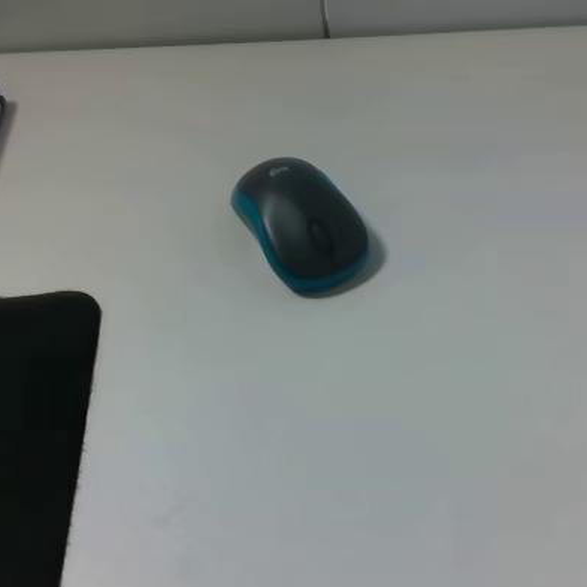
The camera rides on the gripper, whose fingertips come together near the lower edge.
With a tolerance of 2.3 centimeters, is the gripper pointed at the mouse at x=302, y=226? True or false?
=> false
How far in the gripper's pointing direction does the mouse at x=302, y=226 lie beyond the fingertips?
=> 15.1 inches
